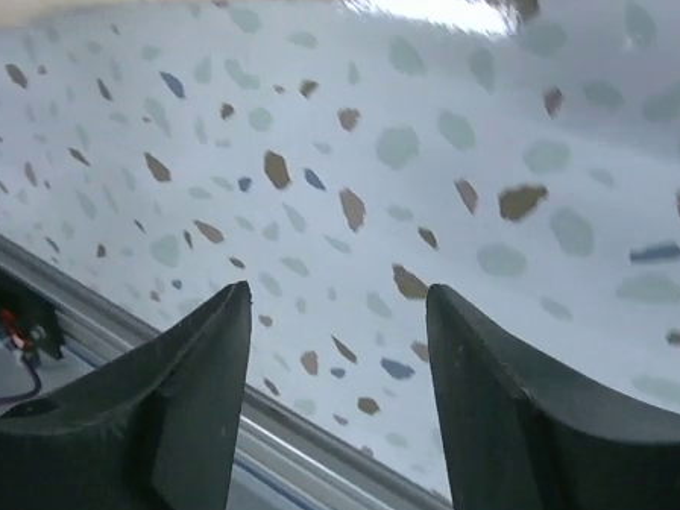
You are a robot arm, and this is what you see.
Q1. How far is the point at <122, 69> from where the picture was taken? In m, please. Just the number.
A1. 0.290

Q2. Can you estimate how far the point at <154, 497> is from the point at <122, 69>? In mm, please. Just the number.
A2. 264

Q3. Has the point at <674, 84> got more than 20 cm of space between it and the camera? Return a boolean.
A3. False

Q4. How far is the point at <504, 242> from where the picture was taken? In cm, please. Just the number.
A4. 22.0

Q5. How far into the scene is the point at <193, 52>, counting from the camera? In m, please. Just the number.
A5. 0.255

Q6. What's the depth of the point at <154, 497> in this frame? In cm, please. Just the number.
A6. 7.1

